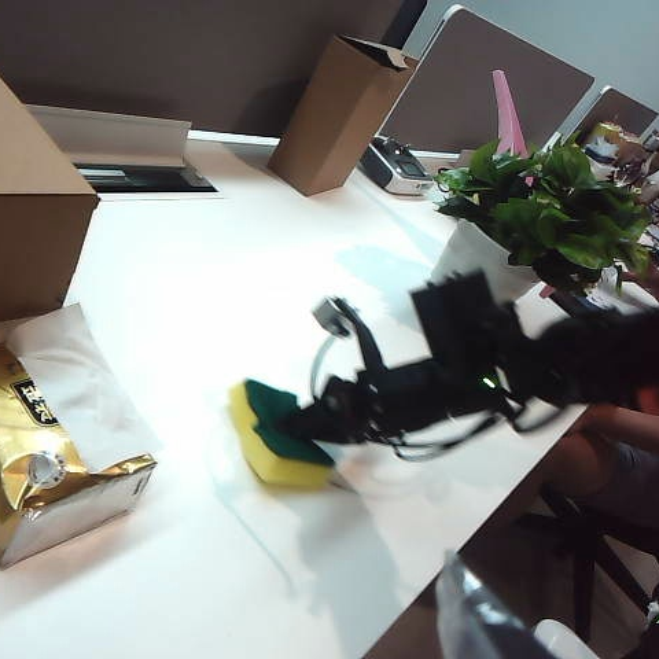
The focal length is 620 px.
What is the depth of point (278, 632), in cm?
43.3
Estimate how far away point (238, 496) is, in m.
0.51
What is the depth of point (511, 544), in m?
1.80
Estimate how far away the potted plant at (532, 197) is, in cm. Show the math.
Real size ≈ 28.4 cm
Edge pixels: (472, 157), (643, 270)
Size in pixels = √((643 - 472)² + (270 - 157)²) = 205 px
Distance = focal length × real size / size in pixels = 620 × 28.4 / 205 = 85.9 cm
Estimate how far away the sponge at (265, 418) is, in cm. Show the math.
Real size ≈ 10.7 cm
Edge pixels: (244, 382), (305, 486)
Size in pixels = √((305 - 244)² + (486 - 382)²) = 121 px
Distance = focal length × real size / size in pixels = 620 × 10.7 / 121 = 54.8 cm
